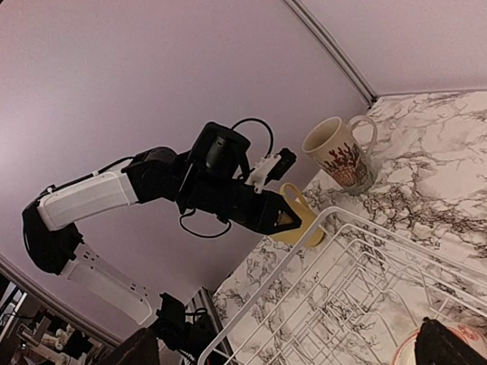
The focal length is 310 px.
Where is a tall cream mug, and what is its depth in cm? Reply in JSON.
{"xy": [330, 144], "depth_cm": 53.0}
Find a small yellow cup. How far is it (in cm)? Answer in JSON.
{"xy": [317, 236], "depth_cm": 57.8}
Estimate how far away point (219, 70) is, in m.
0.719
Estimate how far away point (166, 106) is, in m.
0.685
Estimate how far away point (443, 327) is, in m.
0.082
